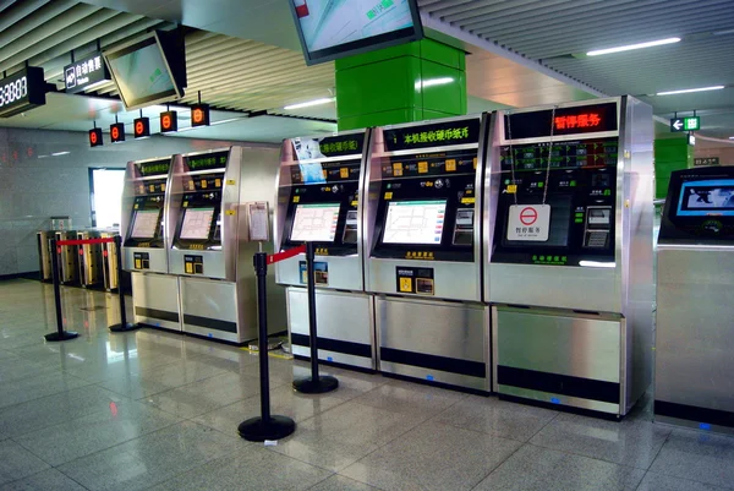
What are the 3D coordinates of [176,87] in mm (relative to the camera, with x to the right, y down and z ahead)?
(-1906, -1581, 5645)

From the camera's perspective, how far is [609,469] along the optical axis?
2904 mm

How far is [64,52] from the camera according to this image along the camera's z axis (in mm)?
7398

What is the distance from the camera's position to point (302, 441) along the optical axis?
11.2ft

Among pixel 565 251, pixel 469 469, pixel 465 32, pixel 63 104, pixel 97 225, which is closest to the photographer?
pixel 469 469

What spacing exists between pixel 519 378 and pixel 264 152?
3638 millimetres

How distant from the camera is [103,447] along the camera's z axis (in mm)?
3418

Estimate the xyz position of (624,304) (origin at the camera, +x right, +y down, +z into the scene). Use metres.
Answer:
(1.57, 0.36, 3.44)

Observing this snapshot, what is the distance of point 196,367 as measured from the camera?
5062mm

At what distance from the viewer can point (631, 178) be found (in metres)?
3.54

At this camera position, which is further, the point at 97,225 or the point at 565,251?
the point at 97,225

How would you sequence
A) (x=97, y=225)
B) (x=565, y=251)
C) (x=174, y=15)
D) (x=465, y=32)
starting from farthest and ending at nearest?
1. (x=97, y=225)
2. (x=465, y=32)
3. (x=174, y=15)
4. (x=565, y=251)

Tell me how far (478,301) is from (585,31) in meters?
4.71

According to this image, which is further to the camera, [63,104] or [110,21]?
[63,104]

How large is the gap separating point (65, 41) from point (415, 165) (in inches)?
208

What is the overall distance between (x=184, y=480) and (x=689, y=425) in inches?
115

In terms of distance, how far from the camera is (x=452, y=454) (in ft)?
10.3

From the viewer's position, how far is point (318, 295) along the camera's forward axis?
4.95 metres

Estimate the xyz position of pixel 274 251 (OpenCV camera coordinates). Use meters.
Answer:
(-0.88, 0.06, 5.37)

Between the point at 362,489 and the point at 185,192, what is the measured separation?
454 cm

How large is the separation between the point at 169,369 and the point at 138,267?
2180 millimetres

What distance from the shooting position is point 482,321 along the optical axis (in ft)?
13.3

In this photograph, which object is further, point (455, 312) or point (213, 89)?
point (213, 89)
